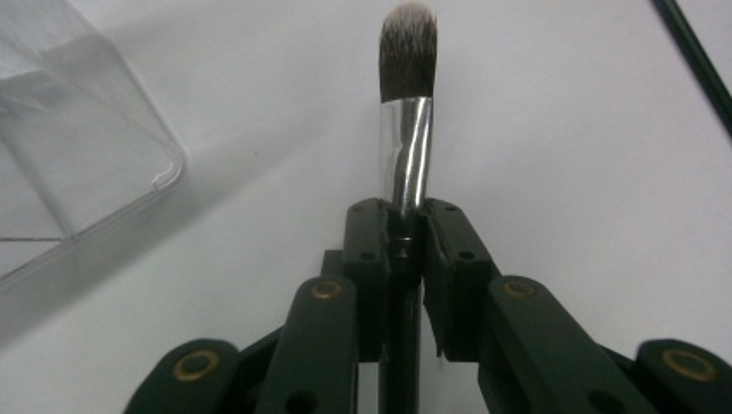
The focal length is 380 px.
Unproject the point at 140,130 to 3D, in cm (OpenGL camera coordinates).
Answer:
(-7.4, 2.5, -12.3)

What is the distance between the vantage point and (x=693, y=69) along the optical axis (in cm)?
15.5

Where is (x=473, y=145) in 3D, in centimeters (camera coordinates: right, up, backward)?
(4.0, 2.3, -14.1)

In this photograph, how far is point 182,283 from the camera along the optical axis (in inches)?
4.84

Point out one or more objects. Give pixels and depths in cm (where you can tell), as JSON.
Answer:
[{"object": "black-handled makeup brush", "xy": [406, 130], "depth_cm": 8.1}, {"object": "clear plastic organiser box", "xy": [76, 145]}]

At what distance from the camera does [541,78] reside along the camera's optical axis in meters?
0.147

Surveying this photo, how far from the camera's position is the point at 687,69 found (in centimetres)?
15.6

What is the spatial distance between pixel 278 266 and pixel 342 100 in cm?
6.3

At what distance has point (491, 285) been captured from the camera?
0.072 meters

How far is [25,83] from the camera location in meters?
0.118

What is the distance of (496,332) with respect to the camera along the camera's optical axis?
0.214 feet

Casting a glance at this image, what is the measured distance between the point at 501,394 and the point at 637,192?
0.407ft

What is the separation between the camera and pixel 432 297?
82mm

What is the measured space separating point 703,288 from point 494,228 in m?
0.091

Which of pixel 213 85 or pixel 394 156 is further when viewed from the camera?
pixel 213 85

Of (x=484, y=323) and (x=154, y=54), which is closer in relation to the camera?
(x=484, y=323)
